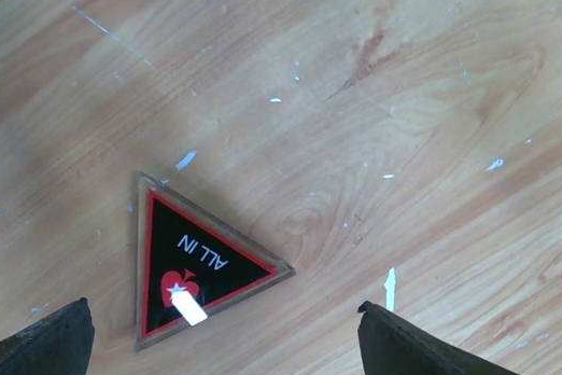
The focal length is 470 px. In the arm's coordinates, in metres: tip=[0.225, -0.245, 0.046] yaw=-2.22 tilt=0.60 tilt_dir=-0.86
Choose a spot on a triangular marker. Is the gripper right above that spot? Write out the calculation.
Triangular marker: at (196, 262)
Spot straight below the gripper: (214, 277)
Error right in the image: about -0.007 m
Error up in the image: about 0.006 m
Image right, in the arm's axes = (cos(yaw), sin(yaw)) = (cos(-2.22), sin(-2.22)) = (-0.605, -0.797)
Image up, in the arm's axes = (-sin(yaw), cos(yaw)) = (0.797, -0.605)
Move = error right * image right + error up * image up = -0.007 * (-0.605, -0.797) + 0.006 * (0.797, -0.605) = (0.009, 0.002) m
Goal = tip + move = (0.225, -0.245) + (0.009, 0.002) = (0.234, -0.243) m
Distance to move = sqrt(0.009^2 + 0.002^2) = 0.009 m
Lined up (within 0.02 m)? 0.009 < 0.02, so yes
